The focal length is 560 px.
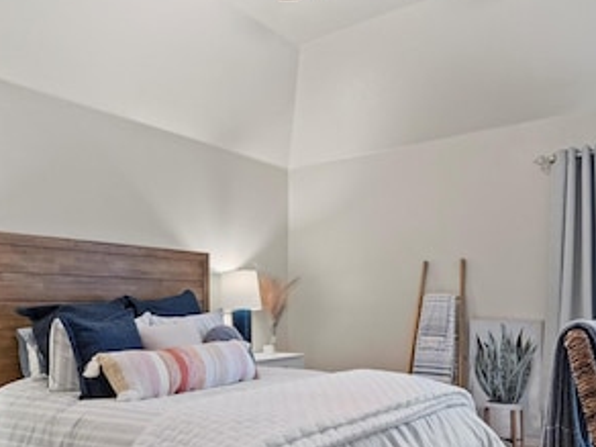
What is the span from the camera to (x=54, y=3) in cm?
351

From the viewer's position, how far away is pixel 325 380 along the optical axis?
273 centimetres

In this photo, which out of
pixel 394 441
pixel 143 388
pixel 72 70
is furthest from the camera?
pixel 72 70

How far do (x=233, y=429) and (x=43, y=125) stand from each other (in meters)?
2.70

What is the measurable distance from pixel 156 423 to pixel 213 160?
3112 millimetres

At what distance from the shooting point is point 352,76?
4.75 meters

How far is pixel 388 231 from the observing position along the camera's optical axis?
4869mm

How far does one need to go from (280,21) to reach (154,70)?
1011 mm

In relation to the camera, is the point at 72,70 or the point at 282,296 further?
the point at 282,296

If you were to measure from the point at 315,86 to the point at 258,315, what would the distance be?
2.07 meters

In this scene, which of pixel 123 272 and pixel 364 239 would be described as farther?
pixel 364 239

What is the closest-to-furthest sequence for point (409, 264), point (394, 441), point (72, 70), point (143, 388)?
point (394, 441), point (143, 388), point (72, 70), point (409, 264)

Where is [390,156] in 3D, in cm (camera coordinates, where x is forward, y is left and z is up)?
(492, -82, 55)

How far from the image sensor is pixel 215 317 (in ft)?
12.1

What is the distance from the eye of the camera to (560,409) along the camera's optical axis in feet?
5.50

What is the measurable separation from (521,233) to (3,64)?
3569 mm

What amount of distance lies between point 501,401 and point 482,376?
0.24 meters

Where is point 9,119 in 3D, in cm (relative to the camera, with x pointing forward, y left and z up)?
(360, 171, 59)

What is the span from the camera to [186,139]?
467 cm

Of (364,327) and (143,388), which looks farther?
(364,327)

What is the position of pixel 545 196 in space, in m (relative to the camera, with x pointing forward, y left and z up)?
(4.01, -1.82, 0.18)

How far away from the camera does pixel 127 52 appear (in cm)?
395

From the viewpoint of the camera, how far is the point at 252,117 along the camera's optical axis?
4.97 metres
